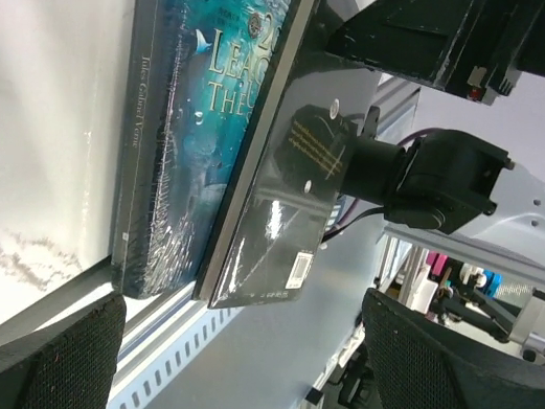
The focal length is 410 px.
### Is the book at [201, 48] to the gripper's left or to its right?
left

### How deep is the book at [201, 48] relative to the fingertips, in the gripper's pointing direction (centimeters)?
around 11.3 centimeters

